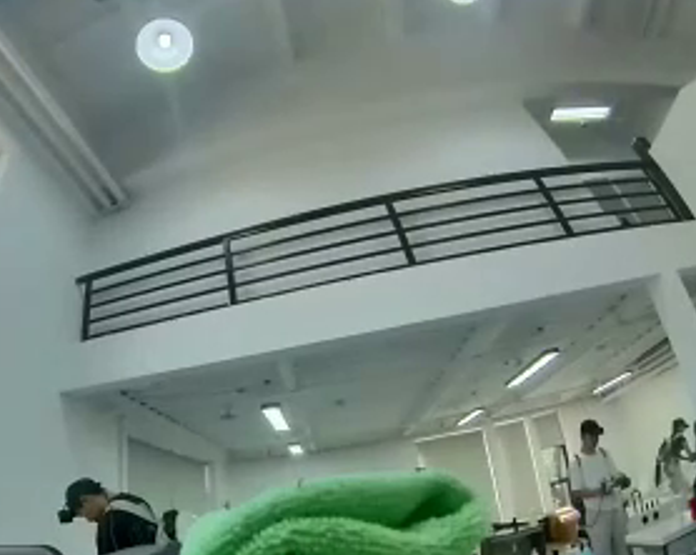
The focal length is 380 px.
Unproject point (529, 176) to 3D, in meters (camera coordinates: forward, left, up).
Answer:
(3.650, -1.668, 0.936)

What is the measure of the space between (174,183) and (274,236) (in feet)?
4.785

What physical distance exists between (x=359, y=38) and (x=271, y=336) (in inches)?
154.11

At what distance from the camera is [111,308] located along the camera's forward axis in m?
2.990

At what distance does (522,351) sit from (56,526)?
488.3 cm

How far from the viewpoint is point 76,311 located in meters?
2.932

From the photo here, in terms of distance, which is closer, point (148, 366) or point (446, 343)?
point (148, 366)

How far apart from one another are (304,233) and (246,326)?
104.9 centimetres

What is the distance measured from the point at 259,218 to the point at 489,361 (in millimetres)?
2925

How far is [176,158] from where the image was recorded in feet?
12.615

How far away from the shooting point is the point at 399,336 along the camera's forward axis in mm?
2814

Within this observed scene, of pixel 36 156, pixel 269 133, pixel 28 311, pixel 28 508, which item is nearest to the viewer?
pixel 28 508

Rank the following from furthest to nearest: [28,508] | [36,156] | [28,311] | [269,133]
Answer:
1. [269,133]
2. [36,156]
3. [28,311]
4. [28,508]

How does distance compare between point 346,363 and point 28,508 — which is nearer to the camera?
point 28,508

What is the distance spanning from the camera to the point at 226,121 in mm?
4168

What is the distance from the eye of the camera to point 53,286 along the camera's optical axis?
269.3 cm

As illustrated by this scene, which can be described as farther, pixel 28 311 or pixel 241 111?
pixel 241 111

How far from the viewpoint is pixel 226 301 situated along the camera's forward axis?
304.8 centimetres

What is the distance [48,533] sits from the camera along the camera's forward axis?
1.720 meters

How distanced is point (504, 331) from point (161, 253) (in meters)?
3.318

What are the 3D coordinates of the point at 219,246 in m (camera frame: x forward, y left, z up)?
(3.321, 1.128, 0.312)

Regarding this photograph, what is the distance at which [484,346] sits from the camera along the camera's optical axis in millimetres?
3794

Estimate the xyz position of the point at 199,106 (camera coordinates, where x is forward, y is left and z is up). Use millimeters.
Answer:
(4207, 1596, 2098)
